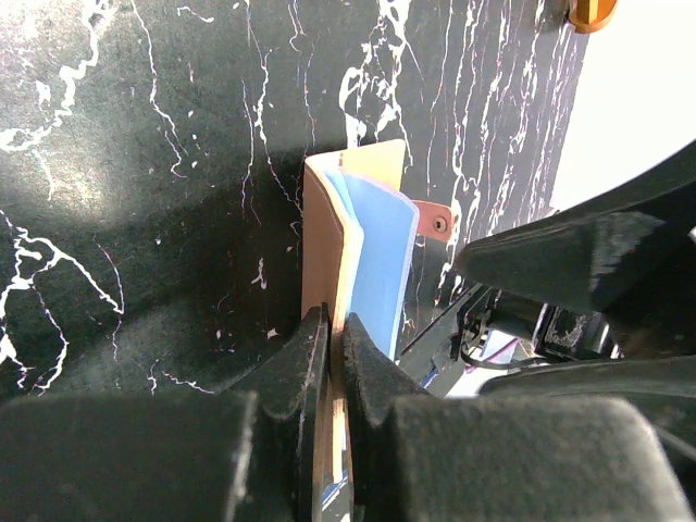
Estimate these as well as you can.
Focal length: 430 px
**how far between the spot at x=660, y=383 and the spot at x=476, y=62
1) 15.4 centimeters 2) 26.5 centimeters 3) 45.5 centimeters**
2

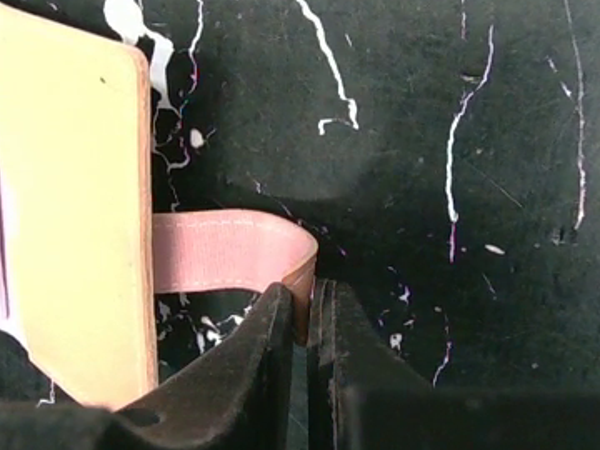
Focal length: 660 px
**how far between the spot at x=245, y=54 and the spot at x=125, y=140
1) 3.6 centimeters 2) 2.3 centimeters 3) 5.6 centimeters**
1

